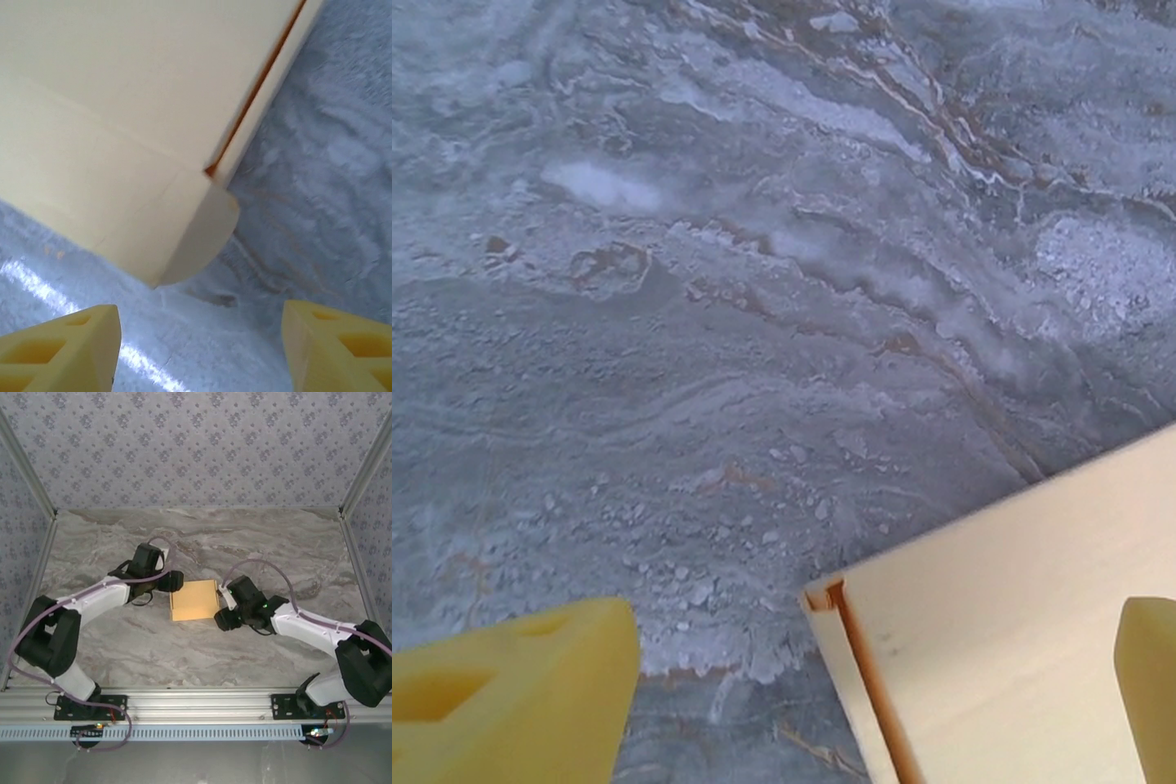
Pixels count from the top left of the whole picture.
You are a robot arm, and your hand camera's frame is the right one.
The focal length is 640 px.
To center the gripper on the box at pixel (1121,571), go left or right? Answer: right
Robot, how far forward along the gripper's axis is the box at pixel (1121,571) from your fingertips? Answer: around 48 millimeters
